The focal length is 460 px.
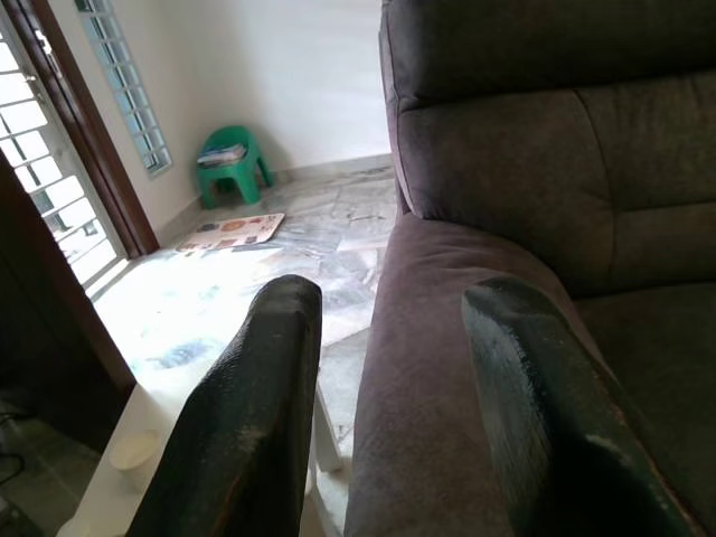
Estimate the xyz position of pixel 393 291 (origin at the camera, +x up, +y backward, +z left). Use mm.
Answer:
(-32, -594, -42)

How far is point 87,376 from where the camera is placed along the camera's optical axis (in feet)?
2.949

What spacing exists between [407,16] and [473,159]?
232 mm

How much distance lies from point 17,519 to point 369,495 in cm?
103.8

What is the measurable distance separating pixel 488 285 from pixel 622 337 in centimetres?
61.0

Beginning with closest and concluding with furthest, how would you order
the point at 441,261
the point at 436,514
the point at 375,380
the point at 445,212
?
the point at 436,514 → the point at 375,380 → the point at 441,261 → the point at 445,212

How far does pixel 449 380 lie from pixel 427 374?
0.022 metres

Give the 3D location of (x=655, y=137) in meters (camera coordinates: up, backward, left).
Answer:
(0.188, -0.645, -0.424)

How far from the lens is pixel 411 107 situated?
28.18 inches

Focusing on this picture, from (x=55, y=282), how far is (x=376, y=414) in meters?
0.679

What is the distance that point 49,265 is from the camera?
782 mm

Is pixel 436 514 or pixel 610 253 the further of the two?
pixel 610 253

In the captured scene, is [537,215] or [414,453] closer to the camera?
[414,453]

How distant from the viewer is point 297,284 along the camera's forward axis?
92mm

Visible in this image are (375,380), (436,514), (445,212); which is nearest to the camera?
(436,514)

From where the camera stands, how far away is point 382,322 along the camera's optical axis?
21.18 inches

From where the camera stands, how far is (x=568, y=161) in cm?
65.6

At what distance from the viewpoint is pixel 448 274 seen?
584mm

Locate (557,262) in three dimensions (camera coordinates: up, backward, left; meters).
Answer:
(0.008, -0.686, -0.300)

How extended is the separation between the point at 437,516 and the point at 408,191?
541mm

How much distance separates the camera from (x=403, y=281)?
603mm

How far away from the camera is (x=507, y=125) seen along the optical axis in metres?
0.664

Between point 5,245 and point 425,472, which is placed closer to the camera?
point 425,472
